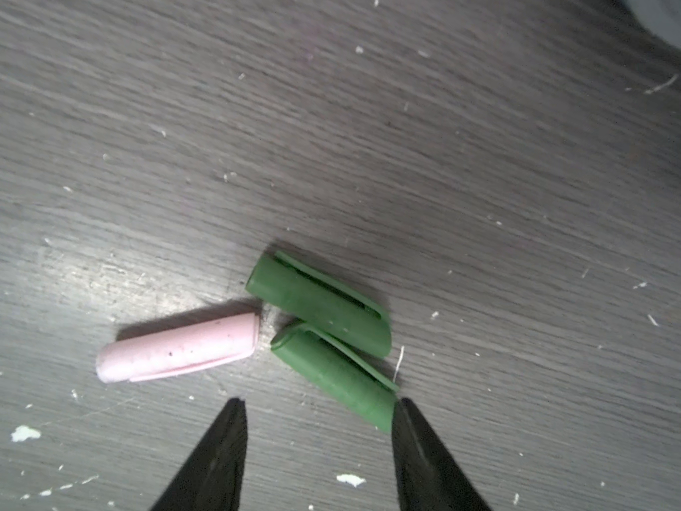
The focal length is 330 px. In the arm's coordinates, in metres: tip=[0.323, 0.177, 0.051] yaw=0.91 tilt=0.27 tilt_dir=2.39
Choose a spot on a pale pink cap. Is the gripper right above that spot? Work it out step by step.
Pale pink cap: pixel (205, 345)
Where the gripper would land: (316, 350)
Error right in the picture ≈ -0.039 m
Error up in the picture ≈ 0.005 m
Picture right, in the arm's axes = (cos(yaw), sin(yaw)) = (cos(0.91), sin(0.91)) = (0.614, 0.790)
Picture up, in the arm's axes = (-sin(yaw), cos(yaw)) = (-0.790, 0.614)
Move = error right × picture right + error up × picture up = -0.039 × (0.614, 0.790) + 0.005 × (-0.790, 0.614) = (-0.028, -0.028) m
Target = tip + move = (0.323, 0.177) + (-0.028, -0.028) = (0.295, 0.149) m
Length of the move = √((-0.028)² + (-0.028)²) = 0.040 m
Lined up (within 0.02 m)? 0.040 ≥ 0.02, so no
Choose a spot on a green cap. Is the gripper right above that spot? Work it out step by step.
Green cap: pixel (285, 282)
Where the gripper would land: (316, 350)
Error right in the picture ≈ -0.011 m
Error up in the picture ≈ 0.024 m
Picture right, in the arm's axes = (cos(yaw), sin(yaw)) = (cos(0.91), sin(0.91)) = (0.614, 0.790)
Picture up, in the arm's axes = (-sin(yaw), cos(yaw)) = (-0.790, 0.614)
Move = error right × picture right + error up × picture up = -0.011 × (0.614, 0.790) + 0.024 × (-0.790, 0.614) = (-0.026, 0.006) m
Target = tip + move = (0.323, 0.177) + (-0.026, 0.006) = (0.297, 0.183) m
Length of the move = √((-0.026)² + 0.006²) = 0.027 m
Lined up (within 0.02 m)? 0.027 ≥ 0.02, so no
